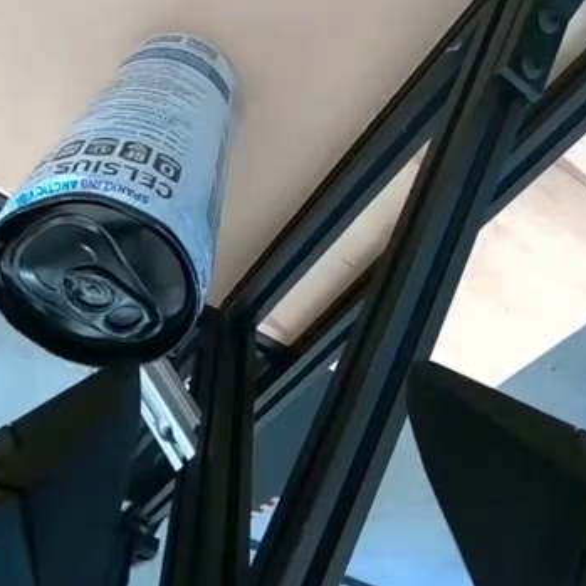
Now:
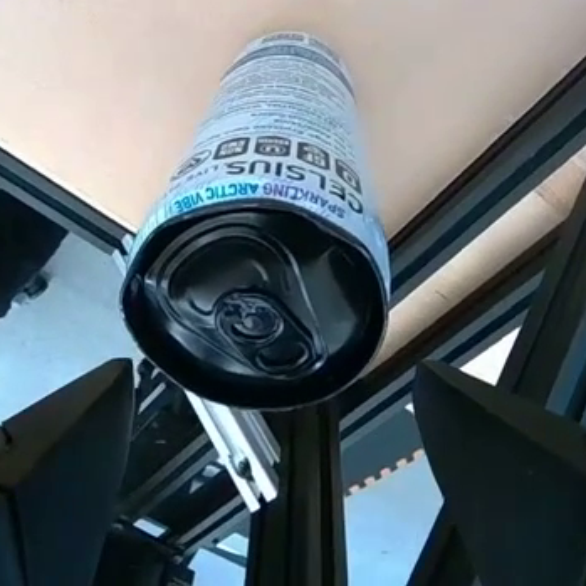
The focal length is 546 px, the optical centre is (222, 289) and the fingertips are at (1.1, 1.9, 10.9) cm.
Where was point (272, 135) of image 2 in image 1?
[105, 136]
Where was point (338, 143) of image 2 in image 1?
[169, 139]
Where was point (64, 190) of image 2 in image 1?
out of view
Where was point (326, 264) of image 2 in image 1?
[142, 244]
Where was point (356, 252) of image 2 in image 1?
[160, 232]
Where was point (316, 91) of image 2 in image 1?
[168, 92]
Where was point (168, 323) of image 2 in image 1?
[26, 298]
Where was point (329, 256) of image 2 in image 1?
[142, 237]
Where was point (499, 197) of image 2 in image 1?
[369, 182]
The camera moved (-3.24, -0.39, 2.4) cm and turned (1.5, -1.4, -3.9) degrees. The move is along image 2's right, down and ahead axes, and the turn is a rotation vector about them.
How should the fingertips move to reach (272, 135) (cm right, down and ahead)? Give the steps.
Same point in image 1: (105, 136)
Lens distortion: small
Without the rotation = (105, 136) rotated by (-1.5, 1.4, 3.9) degrees = (130, 145)
Shift in x = 130 - 272 = -142 px
Pixels from centre = 130 - 222 = -92 px
Depth = (focal length * move right - pixels from centre * move ahead) / shift = (546 * (-3.24) - (-92) * 2.4) / (-142) = (-1769.04 - (-220.8)) / (-142) = -1548.24 / (-142) = 10.9 cm
Right of the camera = (x - centre x) * depth / focal length = (272 - 222) * 10.9 / 546 = 1.0 cm
Down from the camera = (y - centre y) * depth / focal length = (135 - 289) * 10.9 / 546 = -3.1 cm
From the fingertips = (right, down, depth) - fingertips = (1.0, -3.1, 10.9) - (1.1, 1.9, 10.9) = (-0.1, -5.0, 0.0) cm
Between the fingers? no
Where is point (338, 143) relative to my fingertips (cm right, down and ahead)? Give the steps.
Same point in image 1: (169, 139)
Lens distortion: small
Without the rotation = (169, 139) rotated by (-1.5, 1.4, 3.9) degrees = (192, 152)
Shift in x = 192 - 338 = -146 px
Pixels from centre = 192 - 222 = -30 px
Depth = (focal length * move right - pixels from centre * move ahead) / shift = (546 * (-3.24) - (-30) * 2.4) / (-146) = (-1769.04 - (-72)) / (-146) = -1697.04 / (-146) = 11.6 cm
Right of the camera = (x - centre x) * depth / focal length = (338 - 222) * 11.6 / 546 = 2.5 cm
Down from the camera = (y - centre y) * depth / focal length = (143 - 289) * 11.6 / 546 = -3.1 cm
From the fingertips = (right, down, depth) - fingertips = (2.5, -3.1, 11.6) - (1.1, 1.9, 10.9) = (1.4, -5.0, 0.7) cm
Between the fingers? no
